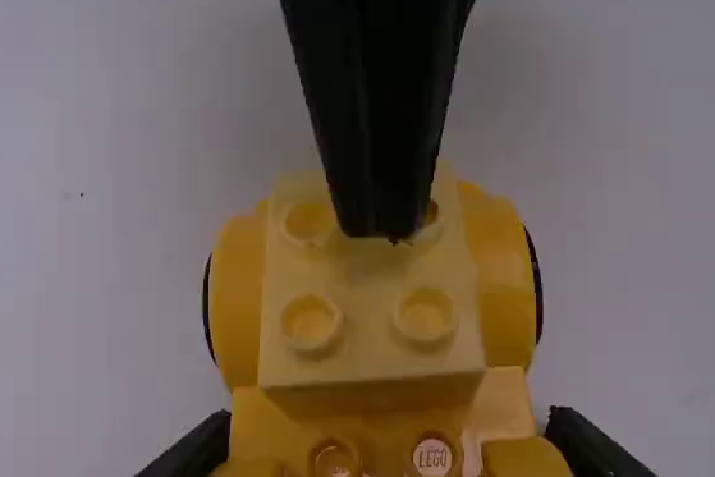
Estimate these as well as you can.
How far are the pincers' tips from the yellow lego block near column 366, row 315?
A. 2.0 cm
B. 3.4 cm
B
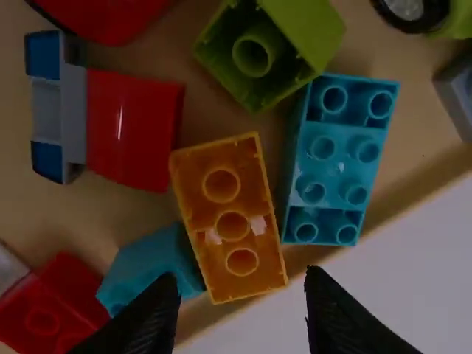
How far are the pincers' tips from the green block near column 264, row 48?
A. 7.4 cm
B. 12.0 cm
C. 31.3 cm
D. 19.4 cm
A
